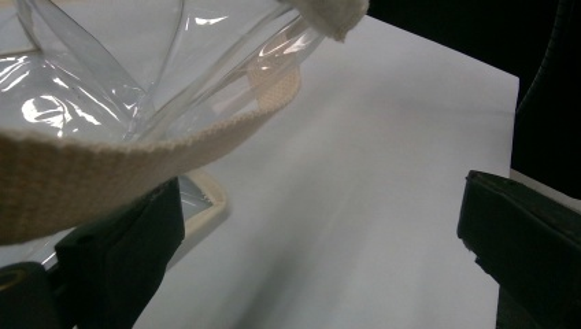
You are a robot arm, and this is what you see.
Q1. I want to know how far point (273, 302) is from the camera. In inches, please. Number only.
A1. 6.0

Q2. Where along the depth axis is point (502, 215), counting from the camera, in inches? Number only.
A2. 2.9

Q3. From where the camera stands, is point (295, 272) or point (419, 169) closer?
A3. point (295, 272)

